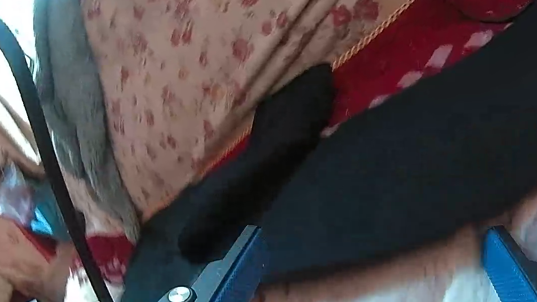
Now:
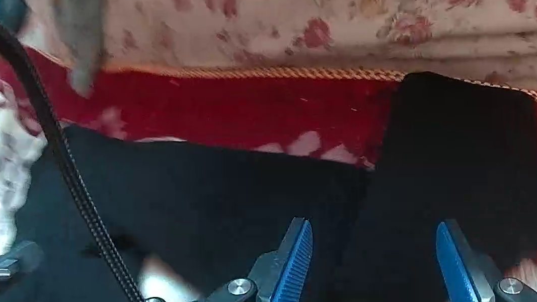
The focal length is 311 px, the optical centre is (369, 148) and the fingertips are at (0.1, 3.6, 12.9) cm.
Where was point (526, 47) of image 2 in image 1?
[290, 47]
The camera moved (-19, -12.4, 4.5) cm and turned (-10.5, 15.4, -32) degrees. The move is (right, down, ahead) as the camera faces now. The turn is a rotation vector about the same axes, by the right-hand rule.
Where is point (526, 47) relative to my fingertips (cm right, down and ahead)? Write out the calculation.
Match in image 1: (290, 47)
Lens distortion: too large to triangulate
Depth: about 21.0 cm
Right of the camera: about 12.1 cm
Down from the camera: about -7.8 cm
Offset = (right, down, depth) - fingertips = (12.1, -7.8, 21.0) - (0.1, 3.6, 12.9) = (12.0, -11.4, 8.1) cm
Between the fingers? no
